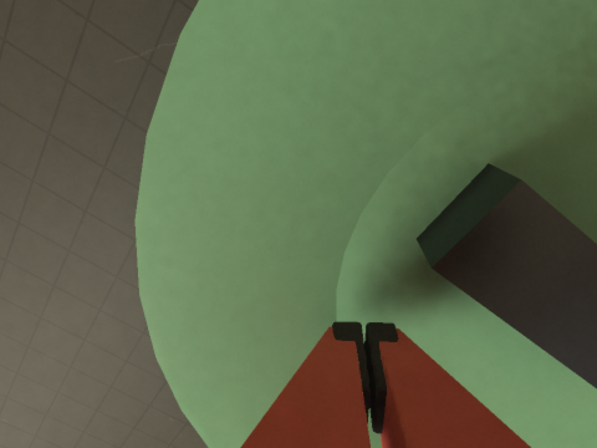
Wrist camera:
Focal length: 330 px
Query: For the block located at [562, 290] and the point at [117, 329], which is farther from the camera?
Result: The point at [117, 329].
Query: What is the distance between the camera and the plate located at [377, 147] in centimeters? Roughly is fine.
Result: Approximately 8 centimetres.
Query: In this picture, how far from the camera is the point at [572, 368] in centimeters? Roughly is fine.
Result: Approximately 8 centimetres.
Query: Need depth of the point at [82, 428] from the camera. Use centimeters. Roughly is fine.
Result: Approximately 14 centimetres.
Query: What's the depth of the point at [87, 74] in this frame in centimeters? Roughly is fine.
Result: Approximately 8 centimetres.
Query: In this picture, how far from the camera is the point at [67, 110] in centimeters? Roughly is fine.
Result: Approximately 9 centimetres.
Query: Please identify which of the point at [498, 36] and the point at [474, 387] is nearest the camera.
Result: The point at [498, 36].
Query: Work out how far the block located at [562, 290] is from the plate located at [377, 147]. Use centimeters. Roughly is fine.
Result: Approximately 5 centimetres.
